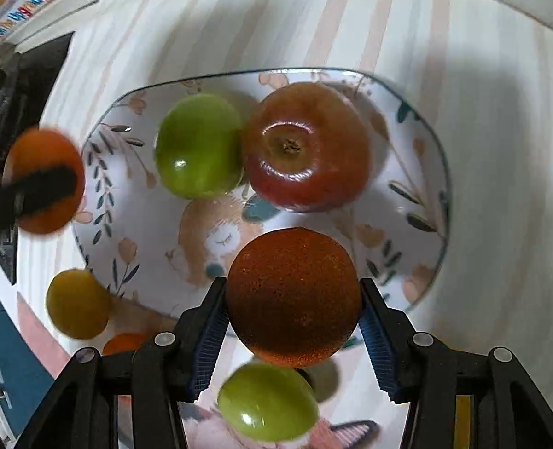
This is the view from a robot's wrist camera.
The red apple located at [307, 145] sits 4 inches from the camera.
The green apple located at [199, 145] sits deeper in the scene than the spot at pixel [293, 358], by 2 inches.
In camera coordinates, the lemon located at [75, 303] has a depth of 7 inches.
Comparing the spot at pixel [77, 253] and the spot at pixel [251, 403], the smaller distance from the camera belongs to the spot at pixel [251, 403].
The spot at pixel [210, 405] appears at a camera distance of 8 inches.
